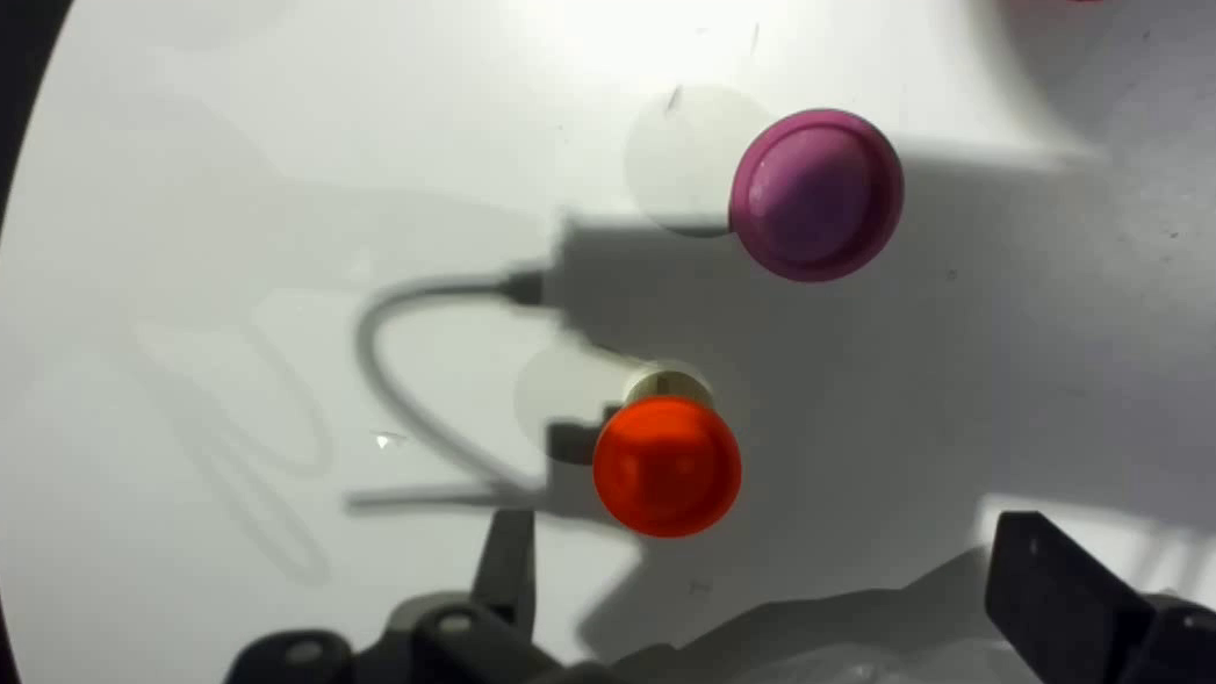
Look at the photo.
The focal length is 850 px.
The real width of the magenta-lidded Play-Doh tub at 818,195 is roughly 5.1 centimetres.
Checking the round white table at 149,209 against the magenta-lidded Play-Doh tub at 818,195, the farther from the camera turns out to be the round white table.
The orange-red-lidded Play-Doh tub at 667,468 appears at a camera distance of 30.0 centimetres.
